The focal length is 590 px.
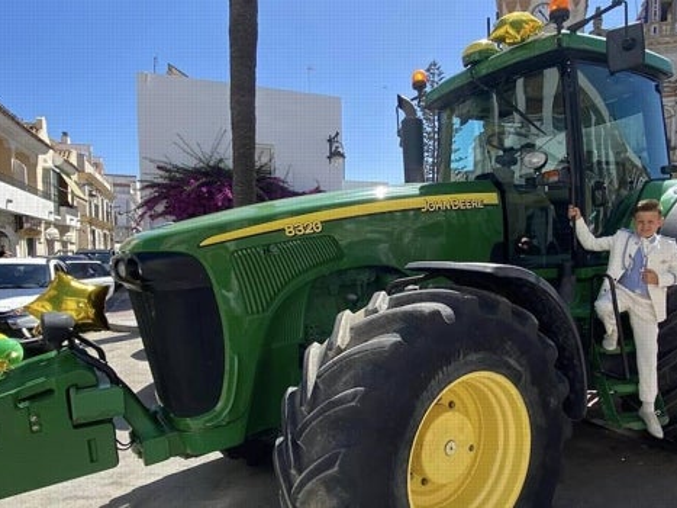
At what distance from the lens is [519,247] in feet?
11.6

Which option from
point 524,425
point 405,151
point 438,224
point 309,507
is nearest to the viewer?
point 309,507

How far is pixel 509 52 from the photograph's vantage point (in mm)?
3518

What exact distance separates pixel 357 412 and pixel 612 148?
2748mm

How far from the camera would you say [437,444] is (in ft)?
8.18

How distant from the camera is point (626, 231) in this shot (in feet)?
10.8

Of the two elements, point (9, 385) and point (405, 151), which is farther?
point (405, 151)

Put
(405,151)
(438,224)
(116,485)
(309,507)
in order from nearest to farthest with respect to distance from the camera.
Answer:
(309,507) < (438,224) < (116,485) < (405,151)

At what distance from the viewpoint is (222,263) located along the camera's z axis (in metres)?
2.69

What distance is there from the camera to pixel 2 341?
9.81 ft

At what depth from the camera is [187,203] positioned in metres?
15.1

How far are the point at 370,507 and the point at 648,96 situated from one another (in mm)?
3410

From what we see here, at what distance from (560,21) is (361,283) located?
1857 mm

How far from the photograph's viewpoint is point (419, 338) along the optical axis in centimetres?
225

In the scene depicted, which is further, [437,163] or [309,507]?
[437,163]

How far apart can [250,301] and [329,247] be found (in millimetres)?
482

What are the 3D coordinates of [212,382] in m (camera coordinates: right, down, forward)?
(-0.57, 0.58, 2.69)

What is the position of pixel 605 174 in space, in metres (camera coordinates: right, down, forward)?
(1.75, -0.52, 3.76)

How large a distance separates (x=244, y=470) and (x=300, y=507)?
190 centimetres

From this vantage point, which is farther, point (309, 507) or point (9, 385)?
point (9, 385)

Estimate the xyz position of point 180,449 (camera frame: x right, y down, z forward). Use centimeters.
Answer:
(-71, 87, 269)

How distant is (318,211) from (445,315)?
36.2 inches

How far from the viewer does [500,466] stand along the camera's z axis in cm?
262
